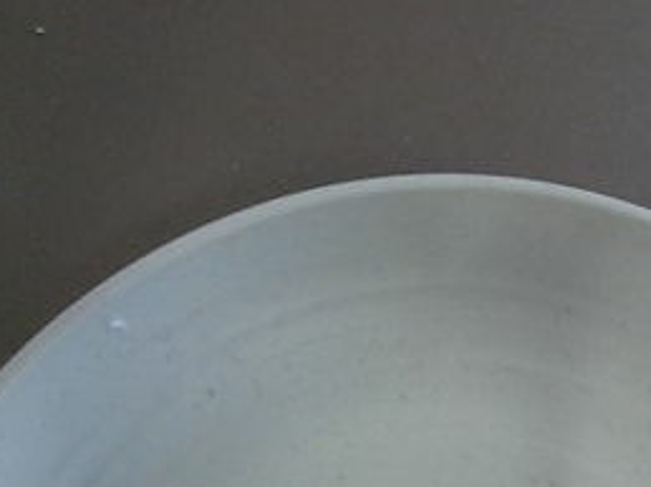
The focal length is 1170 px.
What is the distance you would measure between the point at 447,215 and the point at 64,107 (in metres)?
0.085

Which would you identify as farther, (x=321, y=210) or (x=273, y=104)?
(x=273, y=104)

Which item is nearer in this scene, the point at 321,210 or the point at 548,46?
the point at 321,210

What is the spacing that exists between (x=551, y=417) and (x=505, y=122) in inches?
2.65

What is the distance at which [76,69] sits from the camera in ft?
0.832

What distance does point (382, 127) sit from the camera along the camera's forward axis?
251mm

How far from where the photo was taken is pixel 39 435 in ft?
0.657

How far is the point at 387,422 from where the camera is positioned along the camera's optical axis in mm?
220

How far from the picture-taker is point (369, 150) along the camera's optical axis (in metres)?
0.249

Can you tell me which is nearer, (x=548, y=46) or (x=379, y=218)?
(x=379, y=218)

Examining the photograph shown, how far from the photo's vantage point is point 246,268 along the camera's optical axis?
21.3cm

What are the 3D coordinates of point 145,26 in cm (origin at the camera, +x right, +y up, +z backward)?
(-3.7, 4.5, -25.8)

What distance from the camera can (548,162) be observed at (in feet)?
0.817

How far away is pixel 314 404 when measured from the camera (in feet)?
0.719

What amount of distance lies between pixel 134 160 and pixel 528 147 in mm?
81

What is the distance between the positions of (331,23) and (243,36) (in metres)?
0.019

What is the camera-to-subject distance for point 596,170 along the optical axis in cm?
24.9

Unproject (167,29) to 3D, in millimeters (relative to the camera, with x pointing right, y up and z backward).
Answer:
(-32, 44, -258)

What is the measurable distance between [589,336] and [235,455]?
2.78 inches

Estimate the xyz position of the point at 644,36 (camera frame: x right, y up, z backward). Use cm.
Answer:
(7.1, 4.7, -26.2)

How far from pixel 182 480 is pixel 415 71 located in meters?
0.101
